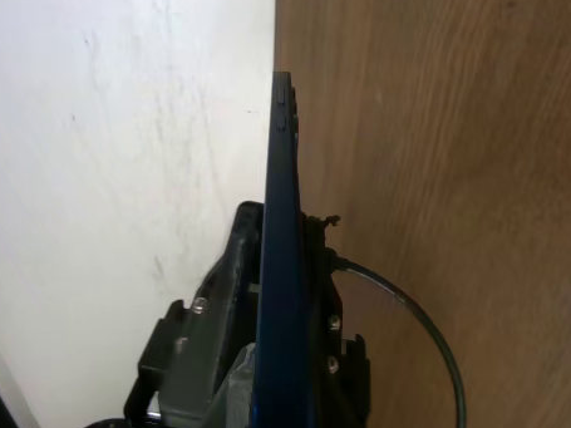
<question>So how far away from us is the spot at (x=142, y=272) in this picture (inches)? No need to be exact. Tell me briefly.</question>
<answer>The estimated depth of the spot at (x=142, y=272) from the camera is 21 inches.</answer>
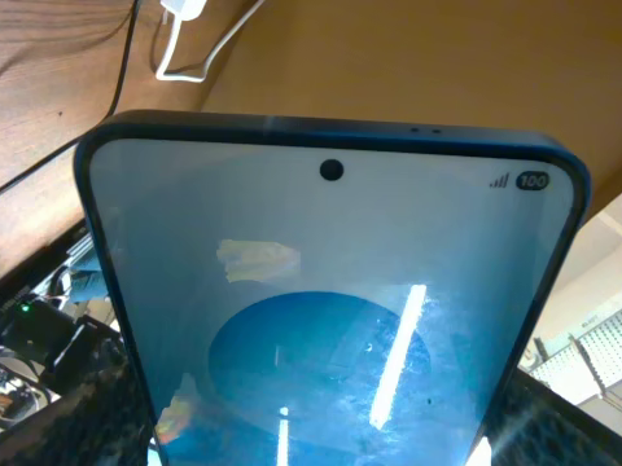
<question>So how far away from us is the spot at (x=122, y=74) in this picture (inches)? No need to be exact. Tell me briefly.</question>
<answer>The estimated depth of the spot at (x=122, y=74) from the camera is 18 inches.</answer>
